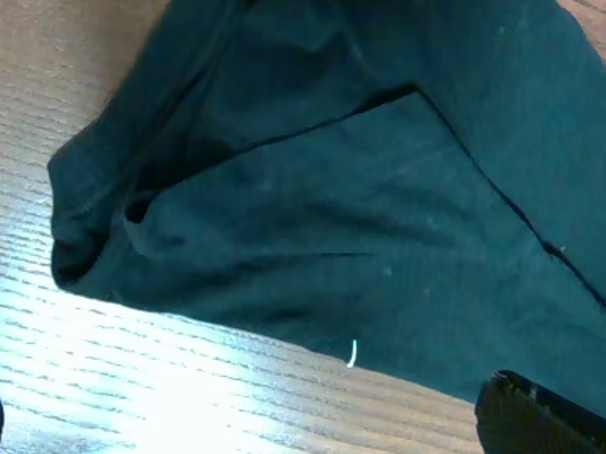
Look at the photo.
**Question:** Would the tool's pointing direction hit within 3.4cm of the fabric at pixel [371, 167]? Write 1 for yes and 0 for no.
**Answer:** 0

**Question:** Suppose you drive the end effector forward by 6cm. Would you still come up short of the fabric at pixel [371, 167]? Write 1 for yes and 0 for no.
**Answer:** 1

